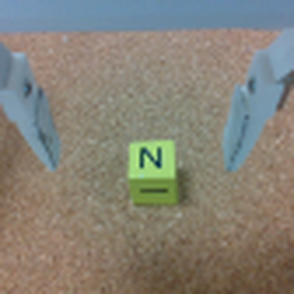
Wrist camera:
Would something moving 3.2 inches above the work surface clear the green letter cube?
Yes.
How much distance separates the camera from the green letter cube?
10.5 inches.
